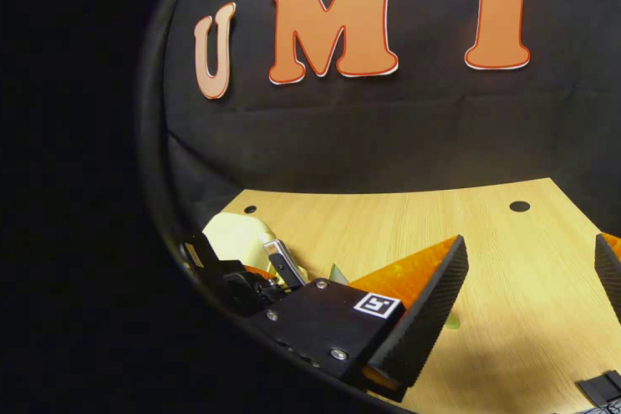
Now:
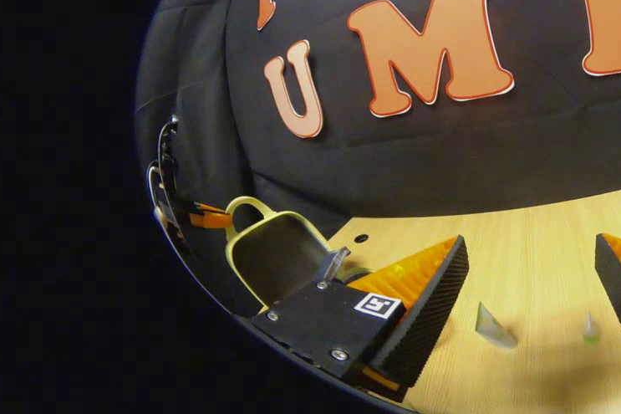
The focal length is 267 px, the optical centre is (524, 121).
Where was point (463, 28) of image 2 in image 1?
[363, 9]
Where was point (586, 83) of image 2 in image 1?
[466, 74]
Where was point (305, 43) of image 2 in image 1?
[232, 6]
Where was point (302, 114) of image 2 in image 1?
[213, 74]
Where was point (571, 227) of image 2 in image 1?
[443, 216]
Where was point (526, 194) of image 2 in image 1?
[399, 178]
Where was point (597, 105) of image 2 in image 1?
[472, 97]
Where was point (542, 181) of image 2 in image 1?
[414, 167]
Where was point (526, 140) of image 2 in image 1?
[402, 124]
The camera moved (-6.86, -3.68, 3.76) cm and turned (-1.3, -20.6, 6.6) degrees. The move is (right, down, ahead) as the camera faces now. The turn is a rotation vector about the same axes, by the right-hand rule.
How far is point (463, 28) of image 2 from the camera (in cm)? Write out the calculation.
Match in image 1: (363, 9)
Lens distortion: too large to triangulate
Depth by eye ≈ 52.5 cm
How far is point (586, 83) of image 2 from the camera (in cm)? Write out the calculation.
Match in image 1: (466, 74)
Lens distortion: too large to triangulate
Depth by eye ≈ 57.1 cm
